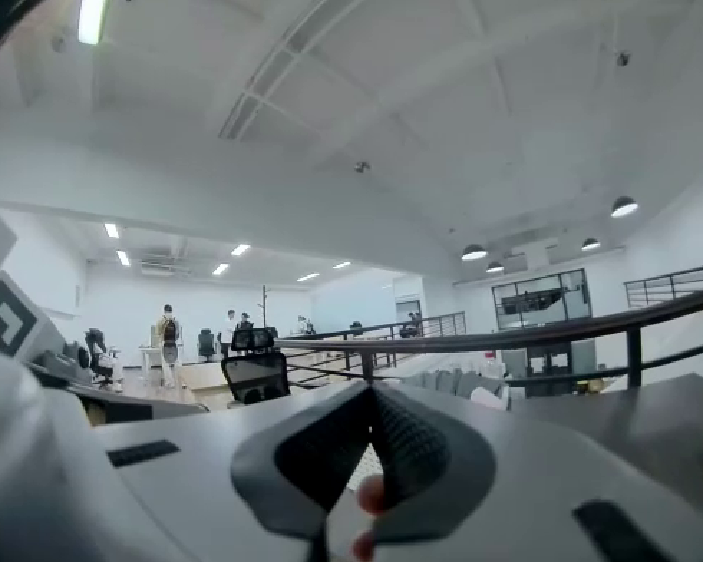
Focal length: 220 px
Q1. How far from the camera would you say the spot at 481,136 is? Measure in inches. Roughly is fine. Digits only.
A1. 103

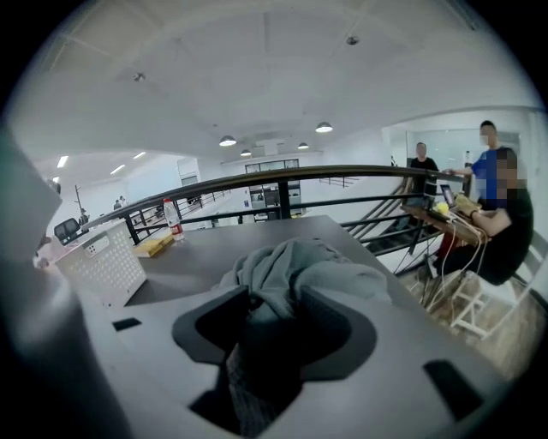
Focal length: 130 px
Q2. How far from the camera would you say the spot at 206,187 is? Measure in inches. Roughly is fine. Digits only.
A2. 29

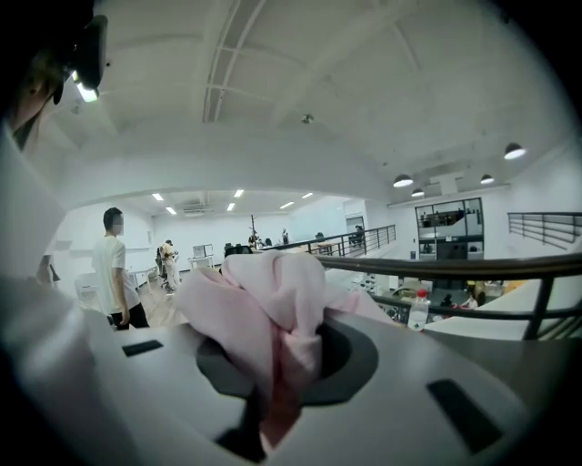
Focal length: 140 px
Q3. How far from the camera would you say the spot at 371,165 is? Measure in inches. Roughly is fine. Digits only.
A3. 157

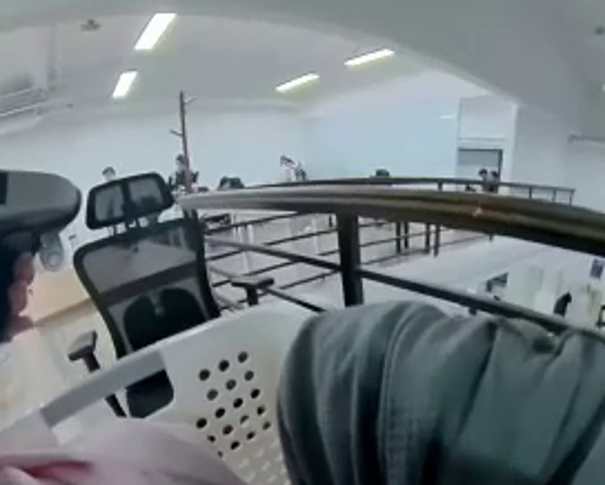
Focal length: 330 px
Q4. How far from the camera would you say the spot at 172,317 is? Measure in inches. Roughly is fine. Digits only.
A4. 58

